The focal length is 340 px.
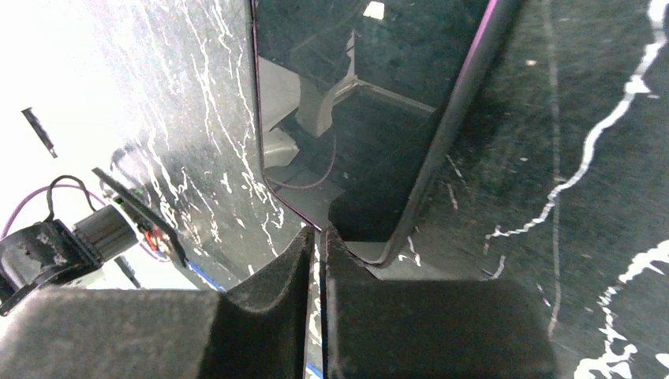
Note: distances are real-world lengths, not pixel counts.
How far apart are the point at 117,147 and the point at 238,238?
18.1 centimetres

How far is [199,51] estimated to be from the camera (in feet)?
0.52

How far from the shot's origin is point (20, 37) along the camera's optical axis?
1.131 ft

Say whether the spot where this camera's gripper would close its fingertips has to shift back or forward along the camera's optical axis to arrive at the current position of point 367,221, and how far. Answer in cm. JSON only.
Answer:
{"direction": "back", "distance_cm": 1.9}

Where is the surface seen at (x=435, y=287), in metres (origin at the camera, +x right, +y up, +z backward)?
(0.010, -0.010, -0.035)

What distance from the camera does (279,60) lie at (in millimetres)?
115

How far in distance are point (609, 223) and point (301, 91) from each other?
97 millimetres

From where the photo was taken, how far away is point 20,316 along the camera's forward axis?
0.106 ft

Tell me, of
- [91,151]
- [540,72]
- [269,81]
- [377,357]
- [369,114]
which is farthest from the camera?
[91,151]

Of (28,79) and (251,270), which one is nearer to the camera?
(251,270)

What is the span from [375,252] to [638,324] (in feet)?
0.27

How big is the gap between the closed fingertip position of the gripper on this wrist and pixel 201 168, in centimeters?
12.2

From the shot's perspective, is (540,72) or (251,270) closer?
(540,72)

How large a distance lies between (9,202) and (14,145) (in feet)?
0.34

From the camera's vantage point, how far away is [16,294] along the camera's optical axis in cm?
34.1

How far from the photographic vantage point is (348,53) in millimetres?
96

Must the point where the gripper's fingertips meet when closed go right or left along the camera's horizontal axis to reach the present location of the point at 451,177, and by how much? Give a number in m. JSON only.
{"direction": "right", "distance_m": 0.045}

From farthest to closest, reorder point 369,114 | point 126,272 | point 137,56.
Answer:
point 126,272 → point 137,56 → point 369,114

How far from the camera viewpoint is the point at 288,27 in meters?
0.10

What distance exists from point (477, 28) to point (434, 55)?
11mm

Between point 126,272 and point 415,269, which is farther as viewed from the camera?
point 126,272

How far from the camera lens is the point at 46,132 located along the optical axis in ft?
1.90

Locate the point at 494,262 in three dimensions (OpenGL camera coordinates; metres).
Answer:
(0.055, -0.024, -0.117)

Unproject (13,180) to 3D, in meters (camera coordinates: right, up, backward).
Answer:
(-0.553, 0.022, -0.581)

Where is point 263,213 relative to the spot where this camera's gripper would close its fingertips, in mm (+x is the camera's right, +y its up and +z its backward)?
(-35, 5, -59)

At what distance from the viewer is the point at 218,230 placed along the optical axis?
278 millimetres
